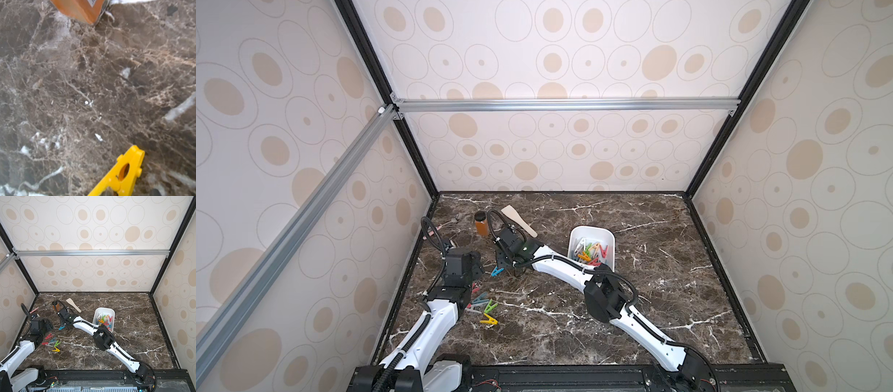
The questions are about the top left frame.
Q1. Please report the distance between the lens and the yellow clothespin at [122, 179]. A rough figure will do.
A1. 9 centimetres

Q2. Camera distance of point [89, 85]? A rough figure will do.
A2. 13 centimetres

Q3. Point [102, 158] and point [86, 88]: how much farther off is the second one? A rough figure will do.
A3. 2 centimetres

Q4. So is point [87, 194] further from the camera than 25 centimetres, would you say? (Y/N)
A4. N

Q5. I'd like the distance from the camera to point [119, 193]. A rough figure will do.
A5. 9 centimetres

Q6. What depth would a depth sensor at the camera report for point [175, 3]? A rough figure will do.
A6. 11 centimetres

